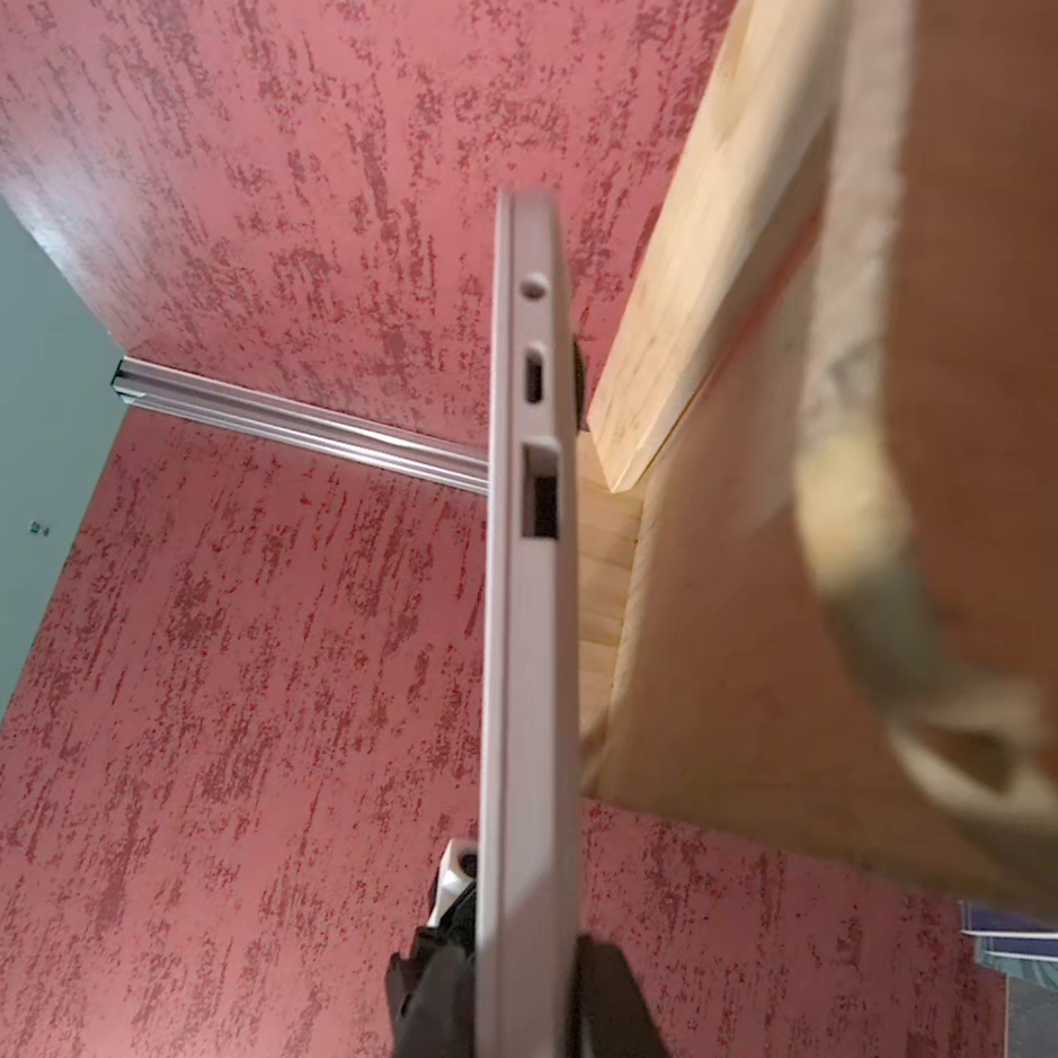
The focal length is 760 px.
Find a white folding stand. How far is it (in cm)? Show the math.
Location: (526, 765)
Edge pixels: (484, 721), (577, 722)
Size in pixels = √((577 - 484)² + (722 - 721)²) = 93 px
Physical size ≈ 1.0 cm
Depth = focal length × physical size / size in pixels = 760 × 1.0 / 93 = 8.2 cm
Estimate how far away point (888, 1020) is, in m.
0.72
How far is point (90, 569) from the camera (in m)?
0.79
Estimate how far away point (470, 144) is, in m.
0.40
